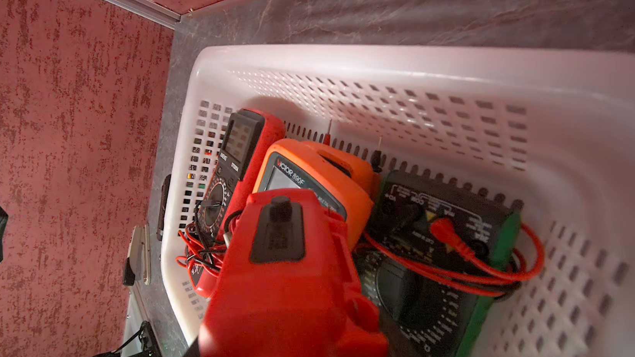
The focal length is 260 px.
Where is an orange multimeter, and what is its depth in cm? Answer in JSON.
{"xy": [299, 164], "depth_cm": 17.3}
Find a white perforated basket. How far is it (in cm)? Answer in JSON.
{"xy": [545, 127], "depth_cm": 9.9}
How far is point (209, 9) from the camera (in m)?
0.524
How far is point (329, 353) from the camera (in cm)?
6.6
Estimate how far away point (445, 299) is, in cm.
15.3
